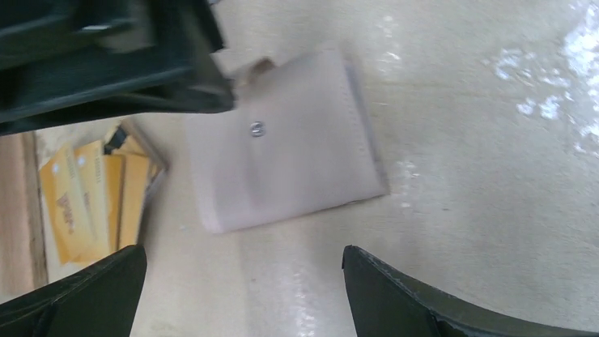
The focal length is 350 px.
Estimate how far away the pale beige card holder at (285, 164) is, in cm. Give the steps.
Actual size ≈ 8.6 cm
Edges: (258, 62), (297, 216)
Size in pixels = √((297 - 258)² + (216 - 62)²) = 159 px
Distance from the camera = focal length × actual size / size in pixels = 350 × 8.6 / 159 = 18.9 cm
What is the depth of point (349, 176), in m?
0.168
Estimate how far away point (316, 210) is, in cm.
18.2
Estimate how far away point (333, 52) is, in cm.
16.3
